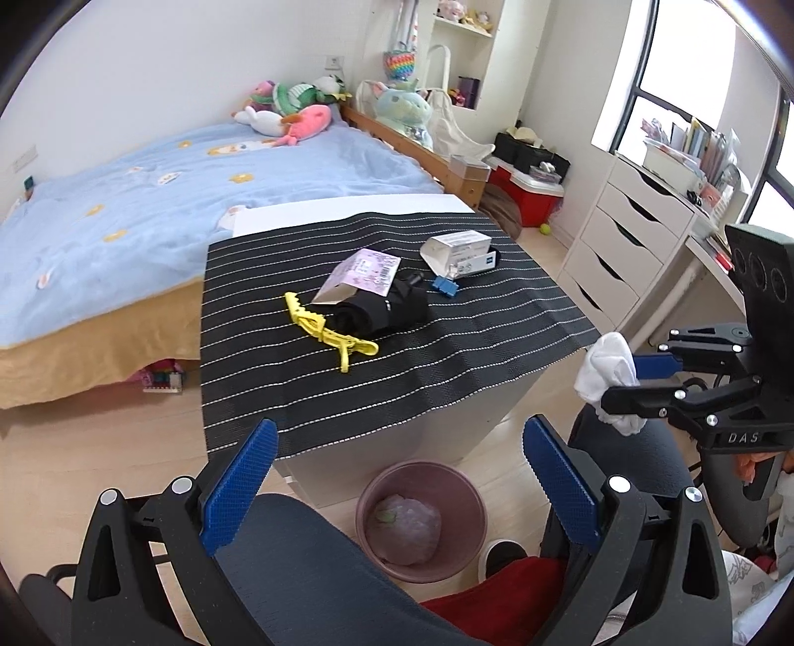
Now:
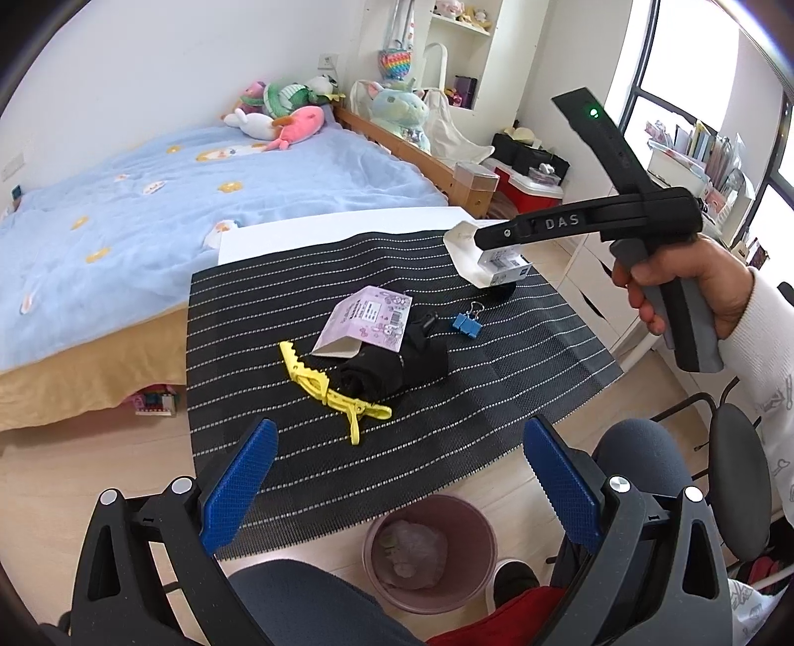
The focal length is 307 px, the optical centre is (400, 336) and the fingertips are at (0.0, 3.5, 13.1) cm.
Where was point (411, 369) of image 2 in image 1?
[396, 314]
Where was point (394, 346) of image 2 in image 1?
[382, 291]
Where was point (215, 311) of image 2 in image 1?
[229, 273]
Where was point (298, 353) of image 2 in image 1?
[301, 301]
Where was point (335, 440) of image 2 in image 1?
[327, 370]
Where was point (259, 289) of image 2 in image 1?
[269, 256]
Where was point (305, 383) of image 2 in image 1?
[305, 323]
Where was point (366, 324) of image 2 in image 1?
[359, 275]
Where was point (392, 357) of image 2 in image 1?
[380, 301]
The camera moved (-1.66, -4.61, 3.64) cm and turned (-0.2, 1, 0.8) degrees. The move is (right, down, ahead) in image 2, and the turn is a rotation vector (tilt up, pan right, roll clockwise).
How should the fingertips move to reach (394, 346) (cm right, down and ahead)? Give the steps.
Same point in image 1: (382, 291)
Lens distortion: small
Without the rotation = (382, 291) rotated by (0.2, -1, -0.8) degrees = (376, 290)
Parallax in y = 290 − 346 = -56 px
Pixels from centre = 290 − 336 = -46 px
Depth = (focal length × move down − pixels from centre × move ahead) / parallax = (307 × (-4.61) − (-46) × 3.64) / (-56) = (-1415.27 − (-167.44)) / (-56) = -1247.83 / (-56) = 22.3 cm
Right of the camera = (x − centre x) × depth / focal length = (394 − 400) × 22.3 / 307 = -0.4 cm
Down from the camera = (y − centre y) × depth / focal length = (346 − 336) × 22.3 / 307 = 0.7 cm
From the fingertips = (right, down, depth) − fingertips = (-0.4, 0.7, 22.3) − (0.0, 3.5, 13.1) = (-0.4, -2.8, 9.2) cm
Between the fingers? no
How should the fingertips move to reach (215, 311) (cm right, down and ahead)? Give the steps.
Same point in image 1: (229, 273)
Lens distortion: too large to triangulate
Estimated depth ≈ 26.5 cm
Right of the camera ≈ -18.5 cm
Down from the camera ≈ -2.5 cm
From the fingertips = (right, down, depth) − fingertips = (-18.5, -2.5, 26.5) − (0.0, 3.5, 13.1) = (-18.5, -6.0, 13.4) cm
Between the fingers? no
